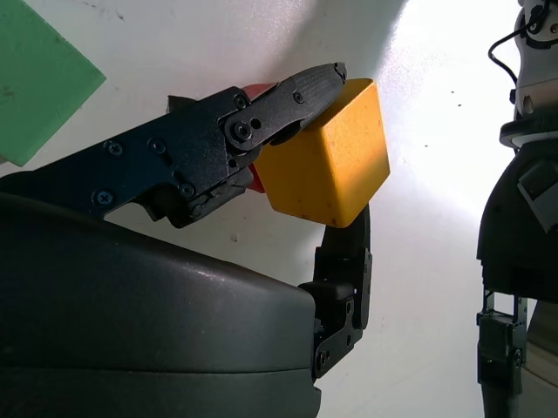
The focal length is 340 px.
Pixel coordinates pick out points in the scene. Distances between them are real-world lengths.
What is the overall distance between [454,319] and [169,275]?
0.47 metres

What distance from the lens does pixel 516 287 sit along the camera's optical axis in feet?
0.69

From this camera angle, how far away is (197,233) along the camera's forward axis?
0.23 meters

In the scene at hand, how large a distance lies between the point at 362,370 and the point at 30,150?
362 millimetres

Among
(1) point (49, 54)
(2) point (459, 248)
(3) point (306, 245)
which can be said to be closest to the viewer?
(1) point (49, 54)

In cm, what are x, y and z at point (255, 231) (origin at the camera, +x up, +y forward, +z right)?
(-1.5, 25.0, -2.2)

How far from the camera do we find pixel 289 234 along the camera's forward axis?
26.7cm

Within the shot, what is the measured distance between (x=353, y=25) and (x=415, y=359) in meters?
0.38

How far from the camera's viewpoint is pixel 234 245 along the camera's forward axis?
0.24 meters

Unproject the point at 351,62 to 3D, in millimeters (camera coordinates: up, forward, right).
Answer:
(108, 249, 48)

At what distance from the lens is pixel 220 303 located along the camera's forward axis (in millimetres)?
69

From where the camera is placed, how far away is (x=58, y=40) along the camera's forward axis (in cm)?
11.6

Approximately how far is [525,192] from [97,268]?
0.745 ft

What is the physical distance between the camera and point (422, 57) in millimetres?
285

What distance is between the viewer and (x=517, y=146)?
0.23 meters

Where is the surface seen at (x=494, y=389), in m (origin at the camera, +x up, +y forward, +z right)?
(-0.113, 0.212, 0.131)

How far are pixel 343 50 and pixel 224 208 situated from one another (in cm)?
14.0

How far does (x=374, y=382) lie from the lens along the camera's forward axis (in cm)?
39.0

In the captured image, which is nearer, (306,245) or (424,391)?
(306,245)

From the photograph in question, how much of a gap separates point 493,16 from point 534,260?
24.4 cm

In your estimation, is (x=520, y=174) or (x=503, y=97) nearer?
(x=520, y=174)

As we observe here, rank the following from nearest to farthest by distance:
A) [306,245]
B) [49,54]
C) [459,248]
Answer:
1. [49,54]
2. [306,245]
3. [459,248]
